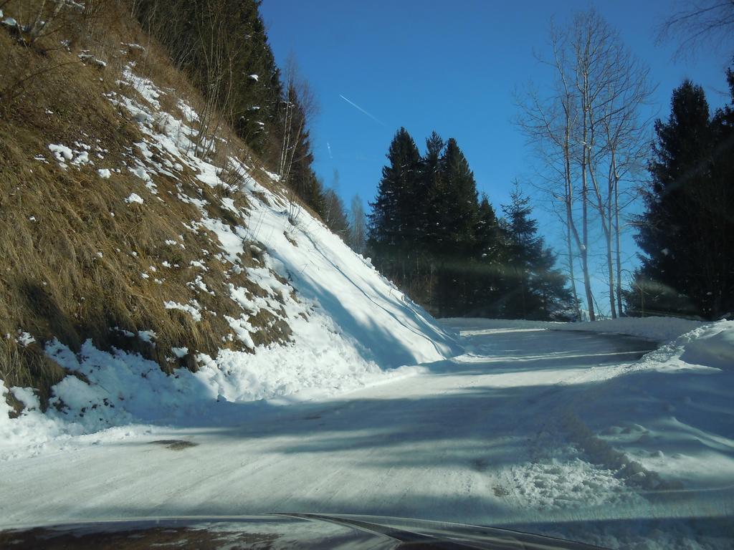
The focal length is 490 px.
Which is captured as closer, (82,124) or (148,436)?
(148,436)

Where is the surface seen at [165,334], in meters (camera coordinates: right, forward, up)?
(-2.69, 6.50, -0.79)

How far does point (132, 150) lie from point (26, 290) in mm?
4946

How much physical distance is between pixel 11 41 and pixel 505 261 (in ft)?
127

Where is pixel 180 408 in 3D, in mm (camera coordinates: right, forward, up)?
(-2218, 5789, -1594)

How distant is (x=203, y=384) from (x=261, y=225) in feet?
18.7

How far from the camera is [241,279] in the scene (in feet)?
29.2

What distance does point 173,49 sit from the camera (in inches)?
643

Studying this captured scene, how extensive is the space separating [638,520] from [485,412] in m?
2.91

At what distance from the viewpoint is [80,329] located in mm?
5777

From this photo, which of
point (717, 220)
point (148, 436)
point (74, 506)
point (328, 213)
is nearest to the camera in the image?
point (74, 506)

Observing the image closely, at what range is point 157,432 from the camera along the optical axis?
16.6 ft

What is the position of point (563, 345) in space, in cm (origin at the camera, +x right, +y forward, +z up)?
(599, 1484, -216)

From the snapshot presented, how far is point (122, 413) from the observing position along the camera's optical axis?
5344 millimetres

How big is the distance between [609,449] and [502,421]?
150 centimetres

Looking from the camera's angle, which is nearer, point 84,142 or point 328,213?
point 84,142

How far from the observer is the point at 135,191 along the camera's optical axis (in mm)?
8297

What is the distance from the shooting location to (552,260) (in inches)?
1663

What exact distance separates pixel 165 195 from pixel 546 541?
8881 mm

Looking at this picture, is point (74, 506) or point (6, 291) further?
point (6, 291)

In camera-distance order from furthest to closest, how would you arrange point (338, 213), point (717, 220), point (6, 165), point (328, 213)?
1. point (338, 213)
2. point (328, 213)
3. point (717, 220)
4. point (6, 165)

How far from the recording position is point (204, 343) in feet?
22.6

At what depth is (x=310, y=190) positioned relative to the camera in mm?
27578
